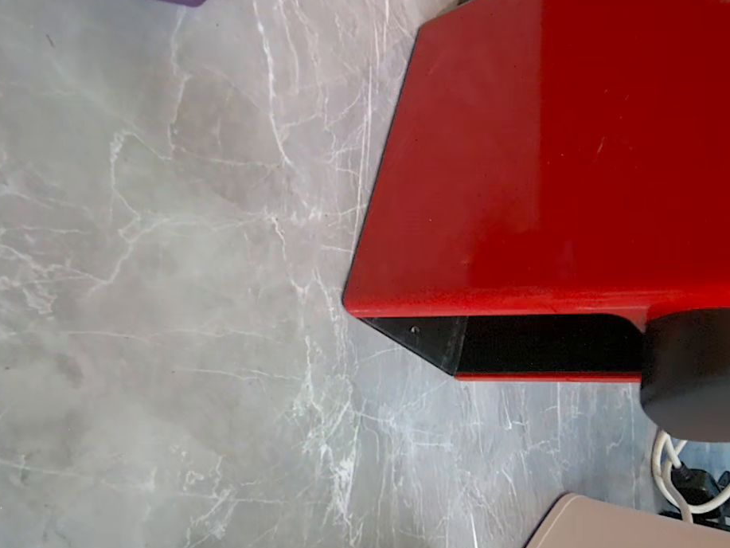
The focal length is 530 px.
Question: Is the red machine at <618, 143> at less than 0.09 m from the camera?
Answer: no

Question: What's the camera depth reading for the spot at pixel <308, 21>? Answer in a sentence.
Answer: The depth of the spot at pixel <308, 21> is 0.279 m.

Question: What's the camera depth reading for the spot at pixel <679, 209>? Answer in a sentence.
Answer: The depth of the spot at pixel <679, 209> is 0.184 m.

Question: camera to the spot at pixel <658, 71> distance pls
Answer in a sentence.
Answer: Seen from the camera, the spot at pixel <658, 71> lies at a depth of 0.211 m.

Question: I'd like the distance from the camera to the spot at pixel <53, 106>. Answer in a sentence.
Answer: The spot at pixel <53, 106> is at a depth of 0.193 m.

